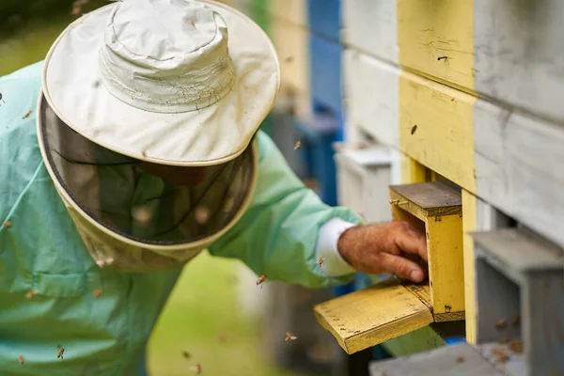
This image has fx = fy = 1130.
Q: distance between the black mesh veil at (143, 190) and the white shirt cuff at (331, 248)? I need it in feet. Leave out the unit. 0.9
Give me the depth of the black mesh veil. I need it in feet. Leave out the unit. 4.9
